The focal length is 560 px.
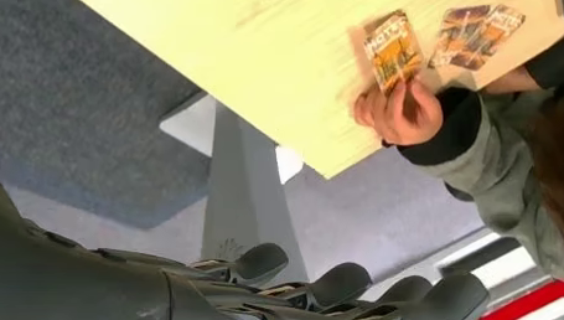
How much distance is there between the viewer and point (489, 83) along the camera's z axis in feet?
2.491

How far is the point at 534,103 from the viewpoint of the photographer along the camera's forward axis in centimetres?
78.8

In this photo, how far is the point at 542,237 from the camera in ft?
2.414

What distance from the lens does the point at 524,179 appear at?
75.2cm

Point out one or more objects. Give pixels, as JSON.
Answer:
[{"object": "card", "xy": [392, 50]}]
